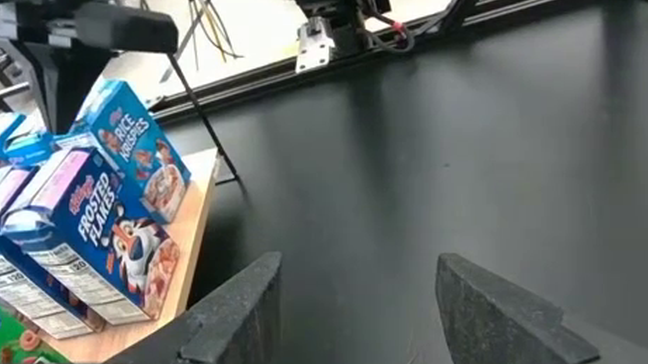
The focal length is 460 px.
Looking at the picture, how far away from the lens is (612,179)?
0.370m

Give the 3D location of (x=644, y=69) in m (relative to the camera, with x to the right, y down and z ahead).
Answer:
(0.324, -0.114, 0.461)

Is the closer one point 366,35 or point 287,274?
point 287,274

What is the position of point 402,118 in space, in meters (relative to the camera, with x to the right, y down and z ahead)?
(0.090, -0.072, 0.525)

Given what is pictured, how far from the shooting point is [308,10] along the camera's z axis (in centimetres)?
62.2

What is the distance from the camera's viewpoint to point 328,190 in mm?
470

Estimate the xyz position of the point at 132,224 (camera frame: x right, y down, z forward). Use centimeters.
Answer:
(-14.2, 3.1, 33.6)

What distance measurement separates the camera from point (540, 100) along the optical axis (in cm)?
47.3

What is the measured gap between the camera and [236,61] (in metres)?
0.801

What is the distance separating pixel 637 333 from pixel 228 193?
1.300ft

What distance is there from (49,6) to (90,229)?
0.151m

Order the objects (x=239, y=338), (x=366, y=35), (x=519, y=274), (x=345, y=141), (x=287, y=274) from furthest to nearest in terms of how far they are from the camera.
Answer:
(x=366, y=35) > (x=345, y=141) > (x=287, y=274) > (x=519, y=274) > (x=239, y=338)

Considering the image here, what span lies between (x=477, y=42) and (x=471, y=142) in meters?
0.209

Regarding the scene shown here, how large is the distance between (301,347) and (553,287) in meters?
0.186

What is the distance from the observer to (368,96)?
584mm

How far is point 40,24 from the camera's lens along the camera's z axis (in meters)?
0.314

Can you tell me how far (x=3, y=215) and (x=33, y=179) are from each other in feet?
0.176

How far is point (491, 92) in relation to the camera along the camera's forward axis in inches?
20.11

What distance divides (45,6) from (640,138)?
474mm

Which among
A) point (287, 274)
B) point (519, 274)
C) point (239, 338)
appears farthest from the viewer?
point (287, 274)

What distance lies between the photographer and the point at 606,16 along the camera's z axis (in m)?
0.557

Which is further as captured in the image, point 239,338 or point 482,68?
point 482,68

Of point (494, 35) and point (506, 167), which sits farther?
point (494, 35)
